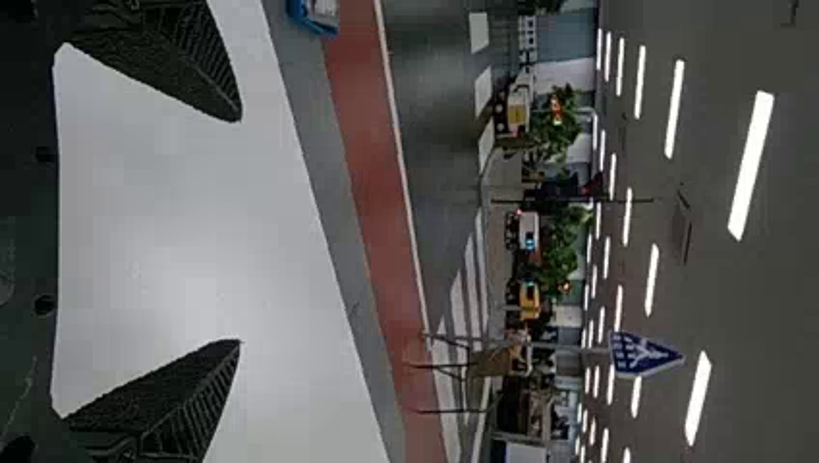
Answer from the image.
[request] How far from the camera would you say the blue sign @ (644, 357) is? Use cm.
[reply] The blue sign @ (644, 357) sits about 299.3cm away.
